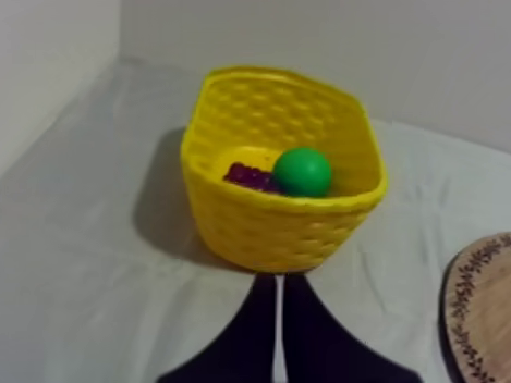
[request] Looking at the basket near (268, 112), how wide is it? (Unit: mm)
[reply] 173 millimetres
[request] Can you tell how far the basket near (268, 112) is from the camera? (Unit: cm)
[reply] 53.4 centimetres
